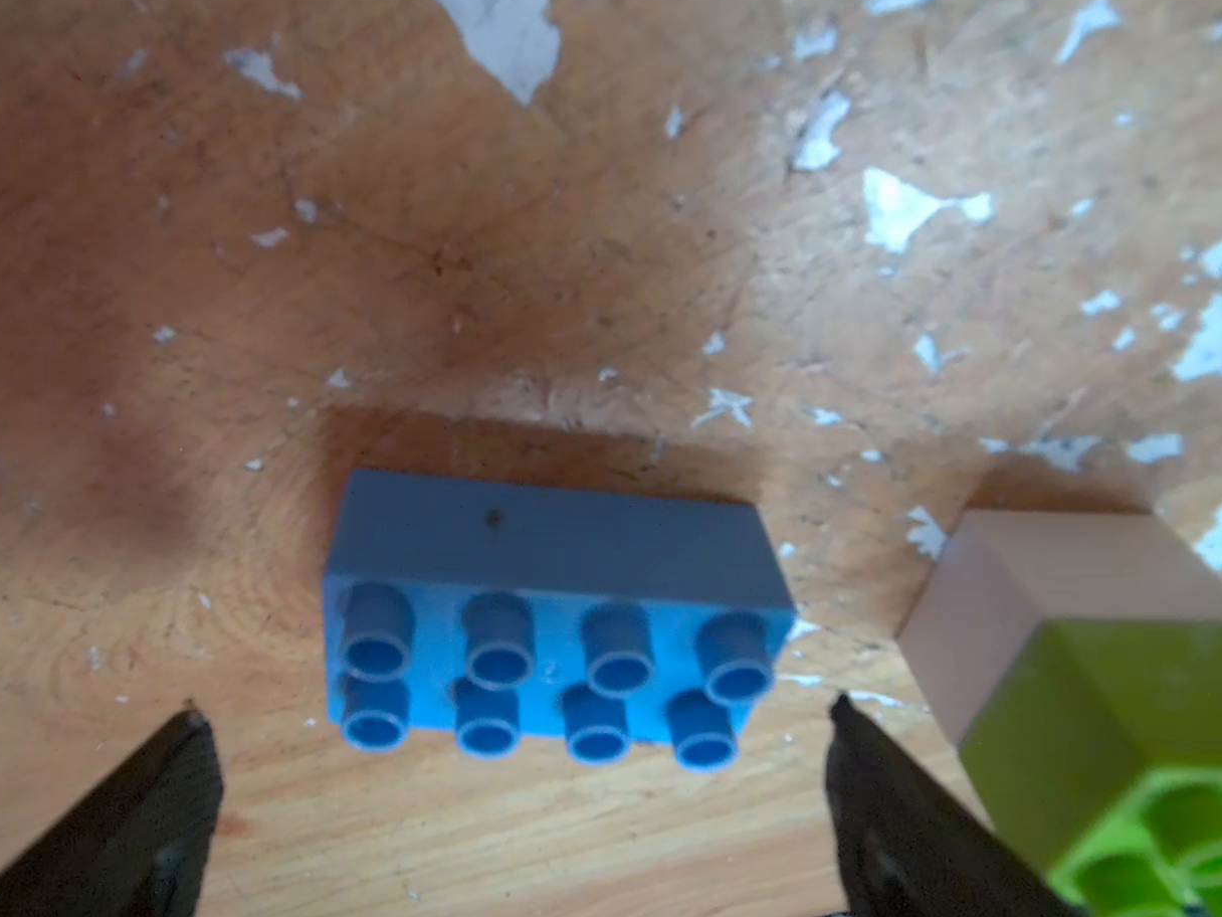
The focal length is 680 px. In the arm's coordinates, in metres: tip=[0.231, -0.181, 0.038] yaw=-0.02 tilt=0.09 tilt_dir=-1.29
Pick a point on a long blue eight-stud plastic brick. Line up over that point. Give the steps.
Long blue eight-stud plastic brick: at (553, 612)
Spot straight below the gripper: (512, 723)
Offset right in the picture ~ 0.006 m
Offset up in the picture ~ 0.018 m
Picture right, in the arm's axes = (cos(yaw), sin(yaw)) = (cos(-0.02), sin(-0.02)) = (1.000, -0.020)
Picture up, in the arm's axes = (-sin(yaw), cos(yaw)) = (0.020, 1.000)
Move = offset right * picture right + offset up * picture up = 0.006 * (1.000, -0.020) + 0.018 * (0.020, 1.000) = (0.006, 0.018) m
New position = tip + move = (0.231, -0.181) + (0.006, 0.018) = (0.237, -0.163) m
Length of the move = sqrt(0.006**2 + 0.018**2) = 0.019 m
Lined up before moving (within 0.02 m)? 0.019 < 0.02, so yes
